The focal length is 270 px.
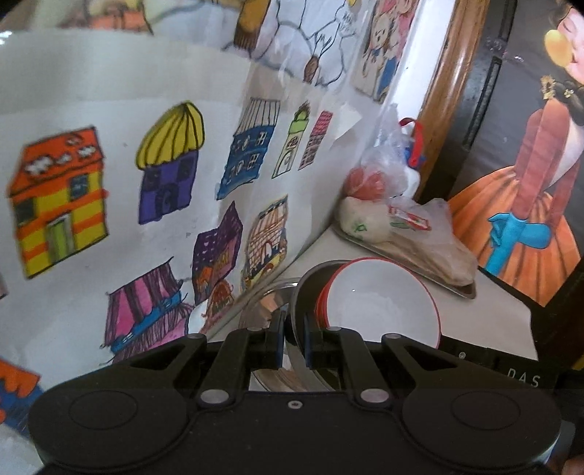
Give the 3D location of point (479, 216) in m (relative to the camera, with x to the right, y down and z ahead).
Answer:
(0.589, -0.115, 0.723)

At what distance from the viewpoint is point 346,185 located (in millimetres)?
467

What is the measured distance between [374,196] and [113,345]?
0.437 meters

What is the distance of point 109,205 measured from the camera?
0.088 m

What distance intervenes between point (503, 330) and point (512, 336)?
2.8cm

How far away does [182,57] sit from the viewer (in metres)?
0.081

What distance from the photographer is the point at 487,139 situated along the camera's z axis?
0.611 meters

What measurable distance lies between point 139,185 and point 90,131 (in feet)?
0.117

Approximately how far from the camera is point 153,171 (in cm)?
10.2

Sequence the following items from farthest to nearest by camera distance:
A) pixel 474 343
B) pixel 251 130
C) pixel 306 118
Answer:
pixel 474 343
pixel 306 118
pixel 251 130

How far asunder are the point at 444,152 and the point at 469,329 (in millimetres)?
565

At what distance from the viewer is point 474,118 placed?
0.603 metres

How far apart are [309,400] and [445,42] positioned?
67.9cm

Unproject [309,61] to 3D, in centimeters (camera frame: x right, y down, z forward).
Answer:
(1.1, -13.9, 16.4)

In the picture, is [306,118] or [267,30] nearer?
[267,30]

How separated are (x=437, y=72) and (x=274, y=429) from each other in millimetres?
656

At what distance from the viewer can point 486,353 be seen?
14.3 centimetres

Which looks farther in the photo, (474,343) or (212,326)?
(474,343)

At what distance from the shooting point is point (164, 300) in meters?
0.149

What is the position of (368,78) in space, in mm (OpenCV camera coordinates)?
(97, -228, 296)

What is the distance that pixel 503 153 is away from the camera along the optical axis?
0.603 meters

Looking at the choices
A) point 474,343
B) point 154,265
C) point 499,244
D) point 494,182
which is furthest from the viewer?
point 499,244

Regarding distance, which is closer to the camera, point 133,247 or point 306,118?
point 133,247
